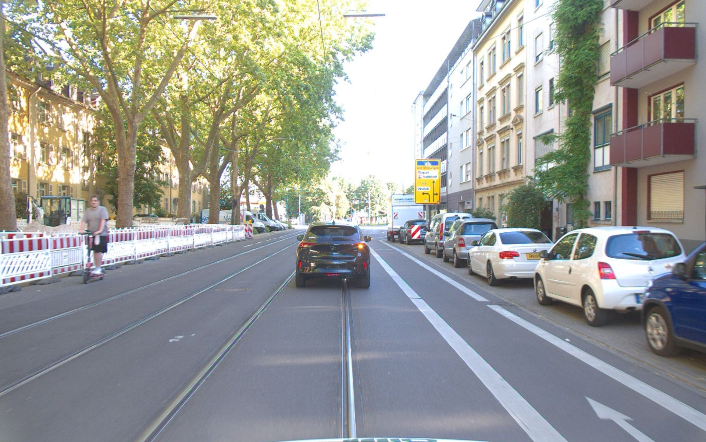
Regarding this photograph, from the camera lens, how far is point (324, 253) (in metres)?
12.6

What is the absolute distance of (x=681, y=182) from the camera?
19637 mm

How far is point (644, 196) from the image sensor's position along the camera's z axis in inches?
859

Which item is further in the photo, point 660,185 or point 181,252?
point 181,252

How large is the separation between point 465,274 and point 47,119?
1559 inches

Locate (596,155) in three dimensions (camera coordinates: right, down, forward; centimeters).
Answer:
(1001, -249, 2502)

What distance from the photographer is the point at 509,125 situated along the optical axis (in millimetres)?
37878

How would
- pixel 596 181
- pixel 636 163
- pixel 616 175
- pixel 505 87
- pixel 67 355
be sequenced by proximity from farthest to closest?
pixel 505 87
pixel 596 181
pixel 616 175
pixel 636 163
pixel 67 355

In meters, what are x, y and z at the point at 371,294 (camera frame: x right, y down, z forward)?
(0.26, 1.49, 12.03)

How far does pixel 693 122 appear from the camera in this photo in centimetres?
1848

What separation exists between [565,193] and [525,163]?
8.83 m

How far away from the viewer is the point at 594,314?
9.43 metres

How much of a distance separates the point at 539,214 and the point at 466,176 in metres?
18.7

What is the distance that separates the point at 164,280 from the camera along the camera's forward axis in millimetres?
14724

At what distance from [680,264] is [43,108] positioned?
48.2 meters

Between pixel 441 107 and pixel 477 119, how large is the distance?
25.9 m

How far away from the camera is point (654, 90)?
2113cm

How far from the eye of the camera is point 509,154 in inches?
1502

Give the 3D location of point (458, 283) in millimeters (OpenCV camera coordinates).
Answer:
(2515, 1596, 14988)

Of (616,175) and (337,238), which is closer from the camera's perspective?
(337,238)

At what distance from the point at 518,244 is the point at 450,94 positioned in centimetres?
4689

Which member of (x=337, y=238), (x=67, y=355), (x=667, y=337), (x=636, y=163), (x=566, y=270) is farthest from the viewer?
(x=636, y=163)

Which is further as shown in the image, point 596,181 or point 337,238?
point 596,181
